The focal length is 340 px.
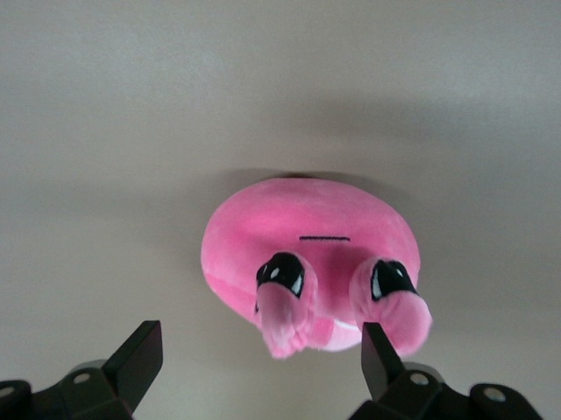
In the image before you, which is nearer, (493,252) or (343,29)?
(343,29)

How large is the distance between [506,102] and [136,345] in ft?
1.20

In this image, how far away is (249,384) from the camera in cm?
43.8

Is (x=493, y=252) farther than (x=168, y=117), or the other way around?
(x=493, y=252)

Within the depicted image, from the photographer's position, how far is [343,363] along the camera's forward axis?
0.43 m

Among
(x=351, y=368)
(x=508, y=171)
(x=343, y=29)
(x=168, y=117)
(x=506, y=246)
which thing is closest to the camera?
(x=343, y=29)

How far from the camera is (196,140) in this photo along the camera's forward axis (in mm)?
329

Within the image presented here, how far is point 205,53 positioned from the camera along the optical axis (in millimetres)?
302

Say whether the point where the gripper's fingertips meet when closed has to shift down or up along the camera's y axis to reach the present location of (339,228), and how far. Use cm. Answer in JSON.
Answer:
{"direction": "up", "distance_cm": 5.2}

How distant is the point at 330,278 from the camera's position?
22.4 centimetres

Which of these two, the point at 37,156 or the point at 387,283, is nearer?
the point at 387,283

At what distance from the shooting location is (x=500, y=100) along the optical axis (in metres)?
0.32

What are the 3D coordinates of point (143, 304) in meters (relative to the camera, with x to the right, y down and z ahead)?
(-0.163, 0.105, 0.394)

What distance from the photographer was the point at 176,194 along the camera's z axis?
1.141ft

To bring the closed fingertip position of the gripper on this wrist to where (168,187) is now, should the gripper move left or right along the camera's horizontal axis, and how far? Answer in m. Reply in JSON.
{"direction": "left", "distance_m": 0.106}

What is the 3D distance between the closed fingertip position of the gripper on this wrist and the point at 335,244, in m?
0.09

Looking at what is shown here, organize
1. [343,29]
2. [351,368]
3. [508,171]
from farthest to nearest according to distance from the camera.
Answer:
1. [351,368]
2. [508,171]
3. [343,29]

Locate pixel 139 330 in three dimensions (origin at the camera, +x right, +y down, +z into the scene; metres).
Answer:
(-0.059, 0.048, 0.140)

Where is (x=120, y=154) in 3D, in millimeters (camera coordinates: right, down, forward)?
(-160, -59, 333)

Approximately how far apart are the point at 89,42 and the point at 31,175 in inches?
5.74

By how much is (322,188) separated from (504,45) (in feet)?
0.70

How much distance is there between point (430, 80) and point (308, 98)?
114mm

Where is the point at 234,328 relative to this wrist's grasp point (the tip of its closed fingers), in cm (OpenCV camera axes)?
(-4.8, 7.6, 24.3)

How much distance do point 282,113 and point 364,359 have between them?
0.24m

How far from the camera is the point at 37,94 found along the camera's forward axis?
1.024ft

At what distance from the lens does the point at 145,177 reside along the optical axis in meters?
0.34

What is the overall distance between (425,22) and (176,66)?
0.737ft
